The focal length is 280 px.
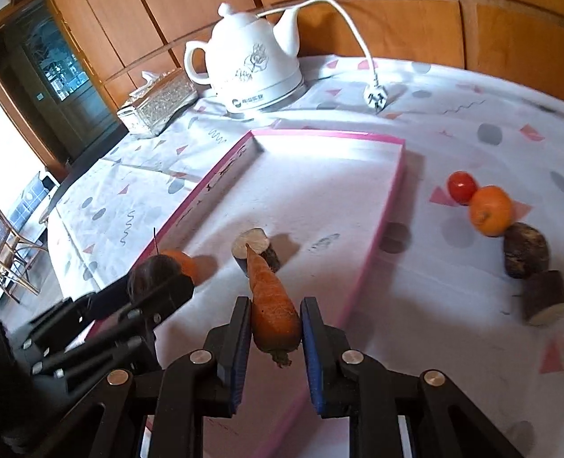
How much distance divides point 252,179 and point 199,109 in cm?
35.8

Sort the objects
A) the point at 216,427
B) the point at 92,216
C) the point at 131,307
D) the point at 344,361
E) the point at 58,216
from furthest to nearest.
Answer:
the point at 58,216, the point at 92,216, the point at 216,427, the point at 131,307, the point at 344,361

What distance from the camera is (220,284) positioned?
0.736 feet

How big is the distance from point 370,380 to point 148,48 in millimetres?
1007

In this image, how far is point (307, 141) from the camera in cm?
29.6

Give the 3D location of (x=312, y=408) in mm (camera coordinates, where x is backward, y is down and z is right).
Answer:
(-144, 112, 20)

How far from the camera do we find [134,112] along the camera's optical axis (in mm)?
504

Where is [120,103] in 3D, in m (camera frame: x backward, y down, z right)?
(-1.139, -0.658, -0.834)

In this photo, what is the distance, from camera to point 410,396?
0.213 feet

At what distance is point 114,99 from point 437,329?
1.591 meters

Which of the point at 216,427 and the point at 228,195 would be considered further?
the point at 228,195

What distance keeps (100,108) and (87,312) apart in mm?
4452

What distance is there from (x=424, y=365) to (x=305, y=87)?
456mm

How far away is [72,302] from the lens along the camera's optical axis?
14.3cm

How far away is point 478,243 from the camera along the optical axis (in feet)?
0.586

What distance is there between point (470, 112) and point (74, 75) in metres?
4.750

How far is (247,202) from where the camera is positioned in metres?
0.282

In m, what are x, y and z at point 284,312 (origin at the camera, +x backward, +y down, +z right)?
(-0.112, 0.035, 0.001)

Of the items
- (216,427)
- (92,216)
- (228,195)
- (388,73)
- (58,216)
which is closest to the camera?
(216,427)

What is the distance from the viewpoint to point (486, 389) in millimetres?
114

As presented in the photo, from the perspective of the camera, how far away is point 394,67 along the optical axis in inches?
13.93

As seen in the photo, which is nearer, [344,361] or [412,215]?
[344,361]

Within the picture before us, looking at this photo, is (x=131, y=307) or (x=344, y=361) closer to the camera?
(x=344, y=361)
